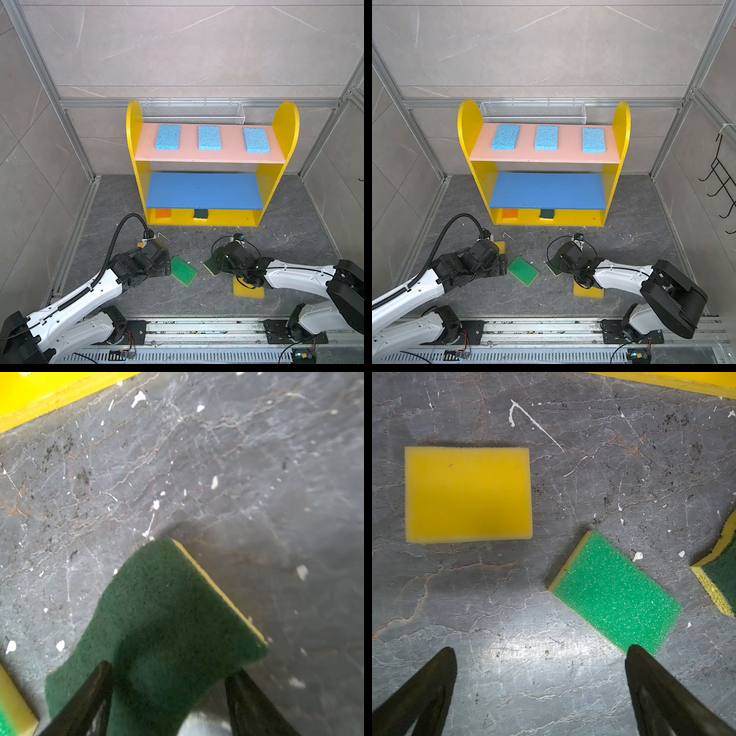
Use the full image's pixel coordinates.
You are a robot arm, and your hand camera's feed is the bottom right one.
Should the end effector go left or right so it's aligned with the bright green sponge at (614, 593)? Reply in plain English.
For the bright green sponge at (614, 593), it's right.
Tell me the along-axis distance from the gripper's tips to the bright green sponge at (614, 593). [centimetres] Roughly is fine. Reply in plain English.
9 cm or so.
